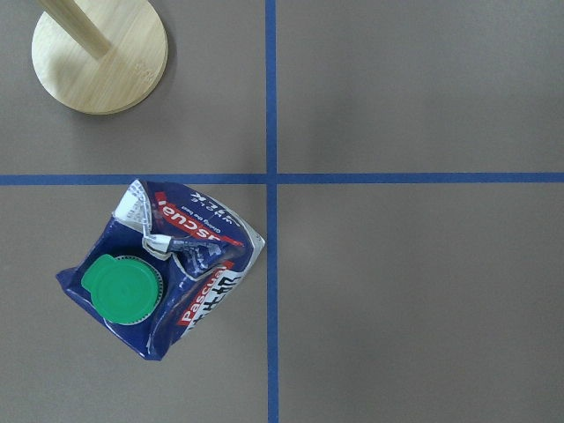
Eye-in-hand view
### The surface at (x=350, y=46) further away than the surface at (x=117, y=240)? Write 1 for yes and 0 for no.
1

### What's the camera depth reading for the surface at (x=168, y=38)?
40.3 cm

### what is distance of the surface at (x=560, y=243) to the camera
39.9 cm

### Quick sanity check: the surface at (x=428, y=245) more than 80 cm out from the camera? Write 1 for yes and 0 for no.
0

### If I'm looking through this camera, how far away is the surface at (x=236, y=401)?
39.0 cm

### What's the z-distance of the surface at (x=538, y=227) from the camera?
40.0 cm

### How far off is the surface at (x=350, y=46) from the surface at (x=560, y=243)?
28.4 cm

